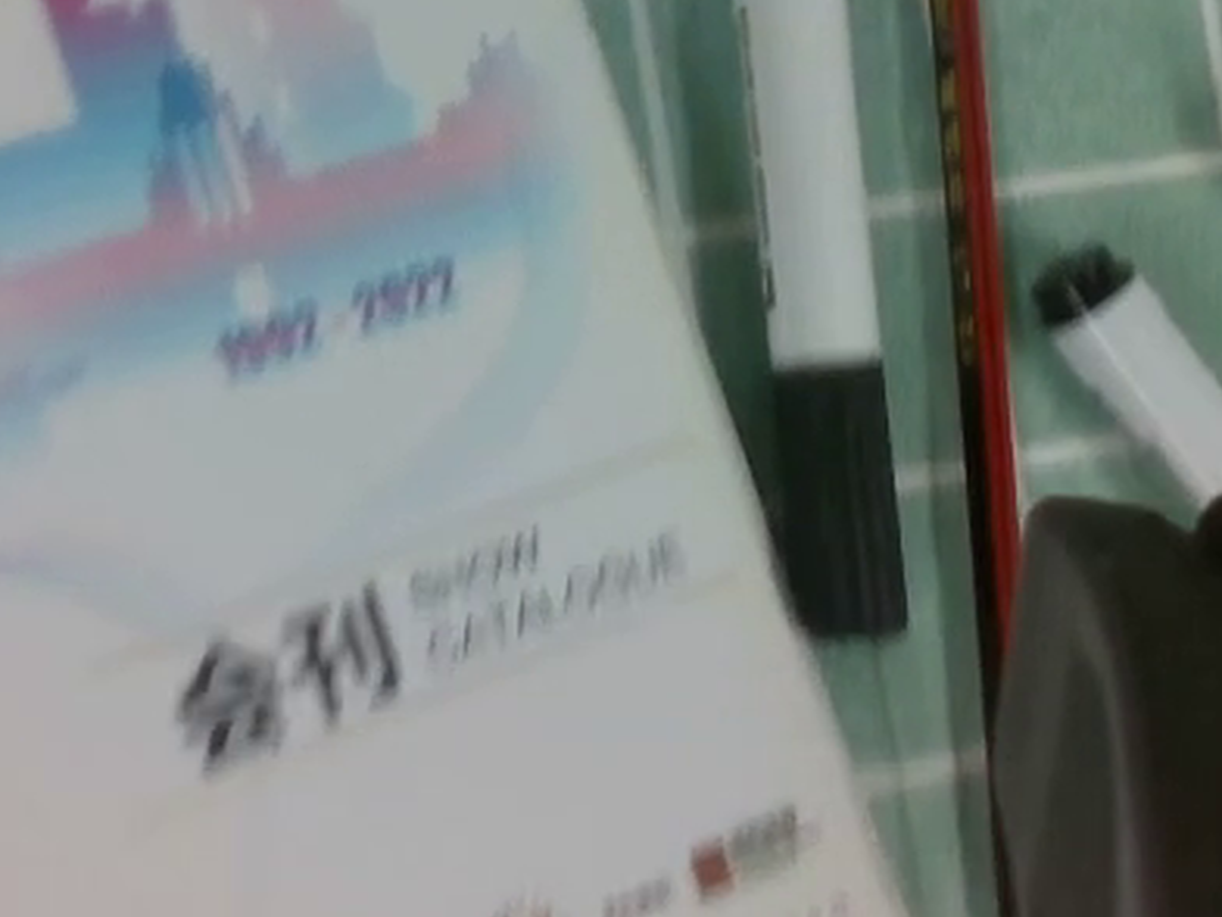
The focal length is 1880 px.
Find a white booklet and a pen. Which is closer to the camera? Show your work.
White booklet: pixel (110, 481), depth ≈ 22.6 cm
Pen: pixel (830, 497), depth ≈ 25.2 cm
Comparison: 22.6 < 25.2
Closer to the camera: white booklet
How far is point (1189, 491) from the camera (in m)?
0.272
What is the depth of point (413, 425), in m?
0.235
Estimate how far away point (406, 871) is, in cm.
22.7
